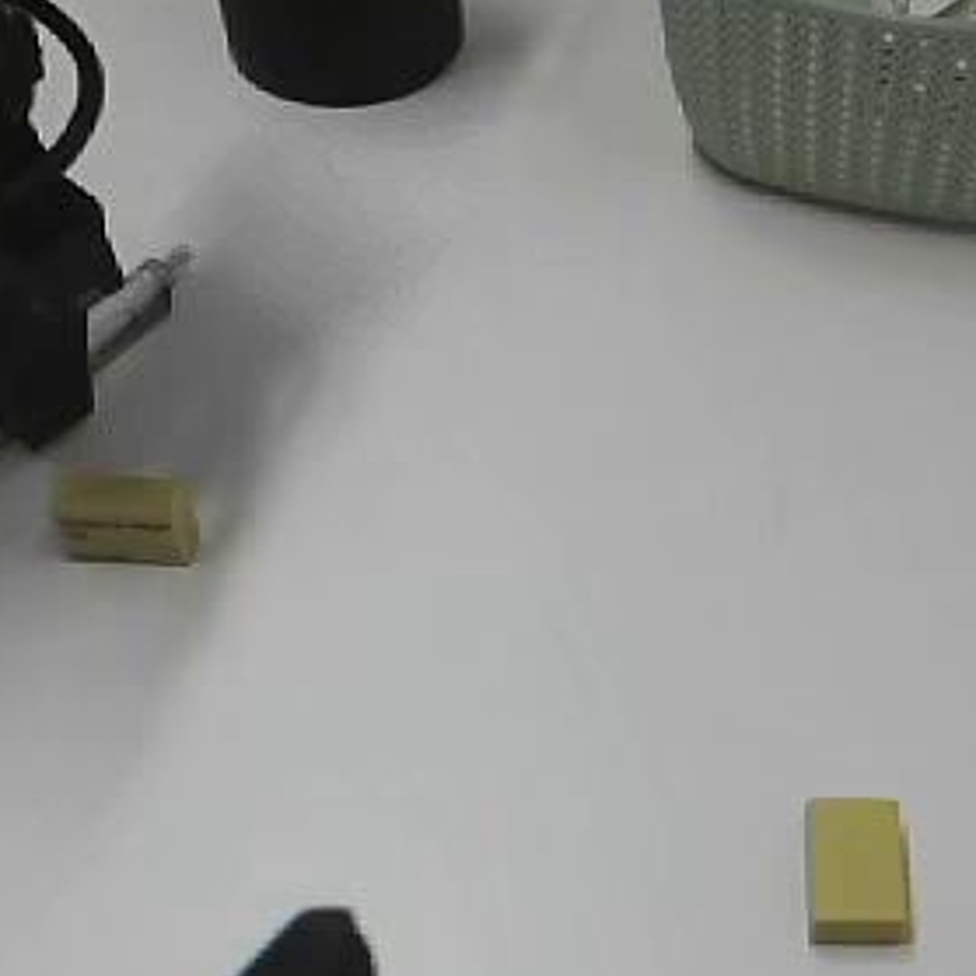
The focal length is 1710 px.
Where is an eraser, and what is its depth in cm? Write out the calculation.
Position in the image: (855, 837)
Edges: (860, 799), (860, 942)
Apparent size = 942 − 799 = 143 px
Actual size ≈ 3.3 cm
Distance from the camera = focal length × actual size ÷ apparent size = 1710 × 3.3 ÷ 143 = 39.5 cm
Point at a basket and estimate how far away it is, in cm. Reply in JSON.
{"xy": [963, 113], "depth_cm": 48.8}
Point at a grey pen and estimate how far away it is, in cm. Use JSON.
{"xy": [138, 306], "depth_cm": 48.7}
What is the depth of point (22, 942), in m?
0.373
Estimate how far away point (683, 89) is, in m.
0.524
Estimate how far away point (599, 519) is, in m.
0.452
